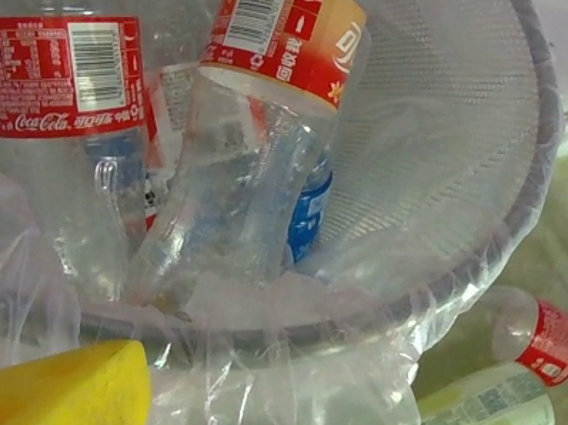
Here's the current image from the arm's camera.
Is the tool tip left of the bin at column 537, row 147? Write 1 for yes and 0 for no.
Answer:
1
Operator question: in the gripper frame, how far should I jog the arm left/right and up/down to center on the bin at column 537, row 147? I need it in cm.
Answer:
It's 5.9 cm to the right and 2.1 cm down in the gripper's frame.
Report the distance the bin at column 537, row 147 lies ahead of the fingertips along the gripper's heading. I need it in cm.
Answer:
Something like 10.9 cm.
